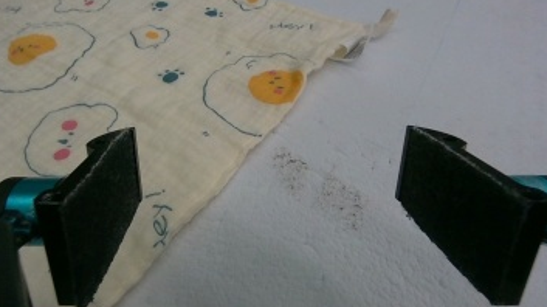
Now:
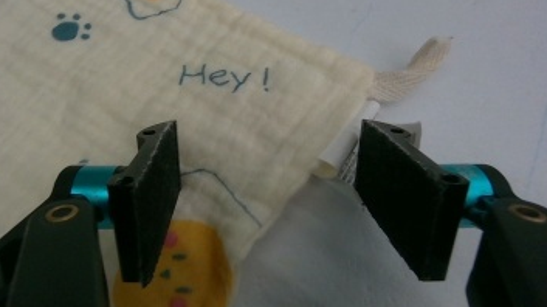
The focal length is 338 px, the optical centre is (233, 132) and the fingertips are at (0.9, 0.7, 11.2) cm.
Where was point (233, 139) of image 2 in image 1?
[298, 42]
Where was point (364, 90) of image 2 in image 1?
[358, 30]
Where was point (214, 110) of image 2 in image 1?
[288, 35]
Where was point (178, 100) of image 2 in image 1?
[271, 32]
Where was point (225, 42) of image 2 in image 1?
[289, 17]
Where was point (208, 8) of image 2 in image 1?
[279, 6]
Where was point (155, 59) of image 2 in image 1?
[256, 22]
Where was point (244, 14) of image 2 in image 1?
[297, 7]
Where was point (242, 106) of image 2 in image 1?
[301, 34]
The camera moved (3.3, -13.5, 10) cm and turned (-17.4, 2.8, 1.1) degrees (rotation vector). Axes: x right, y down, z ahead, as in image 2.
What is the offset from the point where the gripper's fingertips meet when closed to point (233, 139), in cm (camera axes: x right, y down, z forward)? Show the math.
Same point in image 1: (298, 42)
Lens distortion: small
Corrected for the turn = (298, 42) rotated by (17.4, -2.8, -1.1) degrees = (286, -82)
Shift in y = -82 − 139 = -221 px
Pixels from centre = -82 − 132 = -214 px
Depth = (focal length × move down − pixels from centre × move ahead) ÷ shift = (338 × (-13.5) − (-214) × 10) ÷ (-221) = (-4563 − (-2140)) ÷ (-221) = -2423 ÷ (-221) = 11.0 cm
Right of the camera = (x − centre x) × depth ÷ focal length = (233 − 233) × 11.0 ÷ 338 = 0.0 cm
Down from the camera = (y − centre y) × depth ÷ focal length = (139 − 132) × 11.0 ÷ 338 = 0.2 cm
Offset = (right, down, depth) − fingertips = (0.0, 0.2, 11.0) − (0.9, 0.7, 11.2) = (-0.9, -0.5, -0.2) cm
Is that point where the fingertips would close? yes
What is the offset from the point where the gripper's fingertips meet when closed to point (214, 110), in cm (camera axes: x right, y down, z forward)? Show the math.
Same point in image 1: (288, 35)
Lens distortion: small
Corrected for the turn = (288, 35) rotated by (17.4, -2.8, -1.1) degrees = (275, -91)
Shift in y = -91 − 110 = -201 px
Pixels from centre = -91 − 132 = -223 px
Depth = (focal length × move down − pixels from centre × move ahead) ÷ shift = (338 × (-13.5) − (-223) × 10) ÷ (-201) = (-4563 − (-2230)) ÷ (-201) = -2333 ÷ (-201) = 11.6 cm
Right of the camera = (x − centre x) × depth ÷ focal length = (214 − 233) × 11.6 ÷ 338 = -0.7 cm
Down from the camera = (y − centre y) × depth ÷ focal length = (110 − 132) × 11.6 ÷ 338 = -0.8 cm
Offset = (right, down, depth) − fingertips = (-0.7, -0.8, 11.6) − (0.9, 0.7, 11.2) = (-1.6, -1.5, 0.4) cm
Is that point where the fingertips would close? maybe
